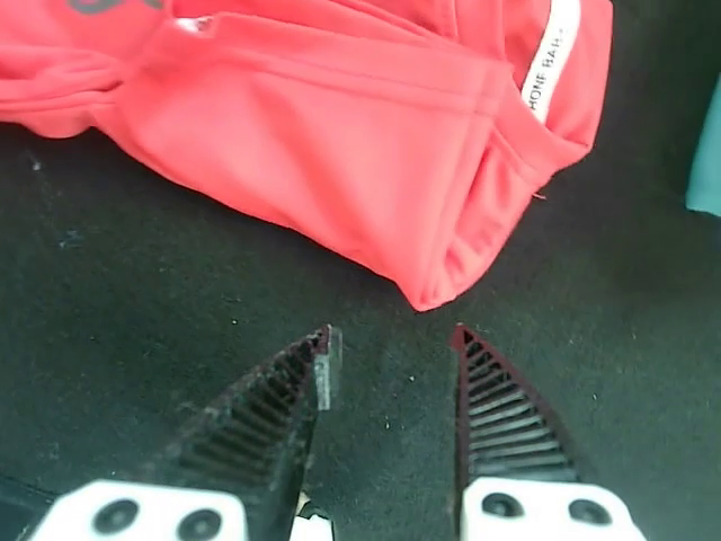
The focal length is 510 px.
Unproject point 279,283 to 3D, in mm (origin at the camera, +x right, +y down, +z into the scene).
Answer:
(-39, 5, 215)

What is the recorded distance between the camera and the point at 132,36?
0.558 feet

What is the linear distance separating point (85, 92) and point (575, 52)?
6.35 inches

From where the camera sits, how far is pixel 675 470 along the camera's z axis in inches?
9.73

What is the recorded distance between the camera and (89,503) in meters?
0.073

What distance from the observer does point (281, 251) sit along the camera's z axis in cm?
21.1

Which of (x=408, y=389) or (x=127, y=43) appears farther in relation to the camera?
(x=408, y=389)

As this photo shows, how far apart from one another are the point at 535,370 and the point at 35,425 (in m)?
0.233

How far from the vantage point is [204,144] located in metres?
0.158

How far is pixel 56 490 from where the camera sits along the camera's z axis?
249 mm

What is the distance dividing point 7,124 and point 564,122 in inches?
8.18

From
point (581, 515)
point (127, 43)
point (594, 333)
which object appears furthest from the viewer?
point (594, 333)

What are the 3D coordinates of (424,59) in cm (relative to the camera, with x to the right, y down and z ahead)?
(1.6, -6.3, 15.1)

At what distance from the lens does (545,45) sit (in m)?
0.163

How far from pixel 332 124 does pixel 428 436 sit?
0.156m

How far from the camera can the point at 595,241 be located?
210mm

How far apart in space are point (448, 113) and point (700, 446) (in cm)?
20.8

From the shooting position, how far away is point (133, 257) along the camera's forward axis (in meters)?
0.211

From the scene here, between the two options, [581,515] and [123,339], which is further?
[123,339]

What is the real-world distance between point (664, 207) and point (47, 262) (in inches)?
9.97

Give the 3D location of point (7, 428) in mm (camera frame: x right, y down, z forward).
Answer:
(-171, 74, 238)

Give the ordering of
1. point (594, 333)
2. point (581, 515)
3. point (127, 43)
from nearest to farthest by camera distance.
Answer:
point (581, 515), point (127, 43), point (594, 333)
